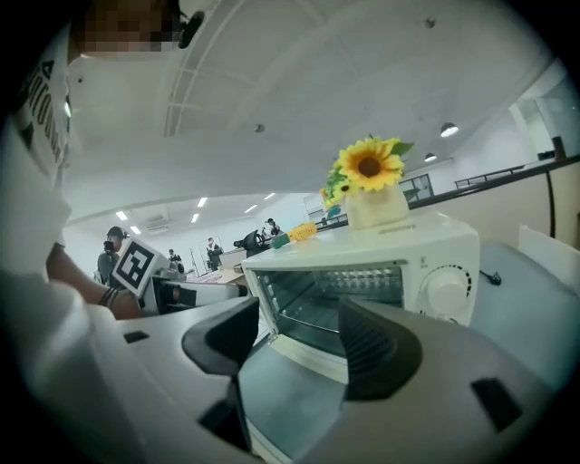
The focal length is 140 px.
**Question:** what depth is pixel (x=314, y=110) at
Give it in mm.
**Answer:** 2450

**Question:** what depth is pixel (x=358, y=154) at
Give it in mm.
**Answer:** 192

**Question:** what depth is pixel (x=207, y=158) at
Give it in mm.
**Answer:** 2208

**Question:** what depth is pixel (x=415, y=275) at
Give it in mm.
**Answer:** 103

**Question:** what depth is pixel (x=231, y=160) at
Give it in mm.
**Answer:** 2579

**Question:** what depth is pixel (x=259, y=289) at
Give it in mm.
**Answer:** 333

